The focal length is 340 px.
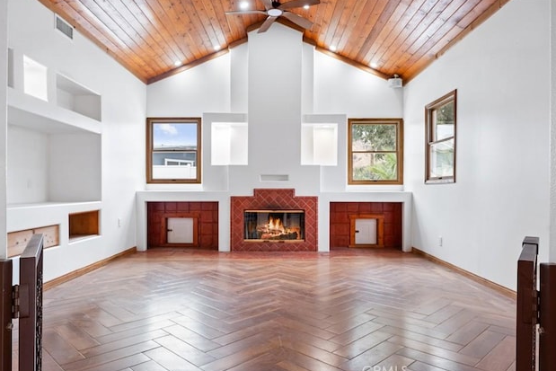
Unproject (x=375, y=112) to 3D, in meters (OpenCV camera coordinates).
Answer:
(1.72, -1.29, 6.12)

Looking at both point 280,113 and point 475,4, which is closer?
point 475,4

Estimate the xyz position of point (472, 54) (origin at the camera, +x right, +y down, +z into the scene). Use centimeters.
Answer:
(218, -147, 387)

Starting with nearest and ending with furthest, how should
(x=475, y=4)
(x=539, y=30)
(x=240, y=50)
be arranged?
(x=539, y=30) < (x=475, y=4) < (x=240, y=50)

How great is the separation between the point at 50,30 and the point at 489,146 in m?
4.64

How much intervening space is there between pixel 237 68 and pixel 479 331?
5220 millimetres

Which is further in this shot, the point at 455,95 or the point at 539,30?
the point at 455,95

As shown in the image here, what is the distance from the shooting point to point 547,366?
0.93 metres

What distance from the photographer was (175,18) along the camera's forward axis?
15.0ft

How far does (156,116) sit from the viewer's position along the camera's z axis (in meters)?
6.09

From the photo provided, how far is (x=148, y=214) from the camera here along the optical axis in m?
5.99

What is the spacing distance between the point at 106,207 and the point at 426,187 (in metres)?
4.51

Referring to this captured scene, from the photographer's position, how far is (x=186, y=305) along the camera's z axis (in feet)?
9.46

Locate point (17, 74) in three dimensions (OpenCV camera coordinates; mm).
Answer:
(-2252, -963, 2971)

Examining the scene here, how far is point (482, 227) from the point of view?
3.64m

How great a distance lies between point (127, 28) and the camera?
14.3 ft

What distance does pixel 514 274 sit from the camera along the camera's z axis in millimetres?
3104

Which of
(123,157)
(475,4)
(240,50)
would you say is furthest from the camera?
(240,50)

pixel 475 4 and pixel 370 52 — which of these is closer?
pixel 475 4

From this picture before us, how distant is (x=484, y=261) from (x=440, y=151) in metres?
1.74

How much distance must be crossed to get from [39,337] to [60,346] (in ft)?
4.03

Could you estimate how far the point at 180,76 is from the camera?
610cm

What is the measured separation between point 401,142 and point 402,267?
251 cm
